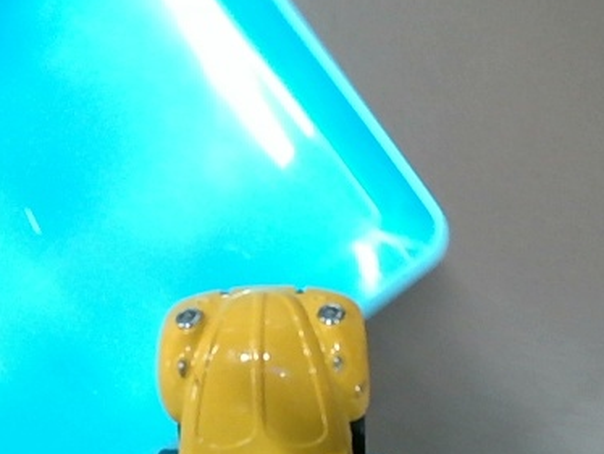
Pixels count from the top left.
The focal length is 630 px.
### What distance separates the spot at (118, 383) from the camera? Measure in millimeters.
The spot at (118, 383) sits about 336 millimeters away.

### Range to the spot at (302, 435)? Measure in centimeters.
It's 12.4 centimeters away.

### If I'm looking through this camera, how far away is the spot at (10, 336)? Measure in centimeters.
Around 33.5 centimeters.

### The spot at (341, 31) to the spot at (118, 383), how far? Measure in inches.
Around 8.7 inches.

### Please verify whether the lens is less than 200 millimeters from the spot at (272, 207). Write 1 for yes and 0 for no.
0

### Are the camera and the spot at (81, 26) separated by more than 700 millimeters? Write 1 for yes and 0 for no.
0

